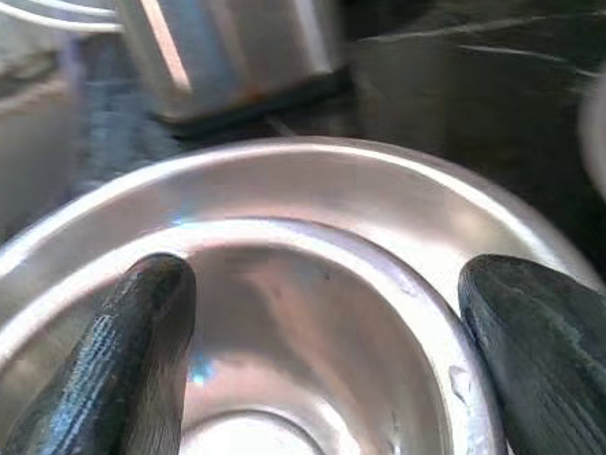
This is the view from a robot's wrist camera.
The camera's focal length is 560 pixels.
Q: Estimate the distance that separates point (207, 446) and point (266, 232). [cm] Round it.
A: 6 centimeters
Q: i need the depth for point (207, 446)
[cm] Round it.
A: 14 centimeters
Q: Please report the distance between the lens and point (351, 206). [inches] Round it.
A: 7 inches
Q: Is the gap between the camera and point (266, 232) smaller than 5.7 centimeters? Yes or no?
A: No
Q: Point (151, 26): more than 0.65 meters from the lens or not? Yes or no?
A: No
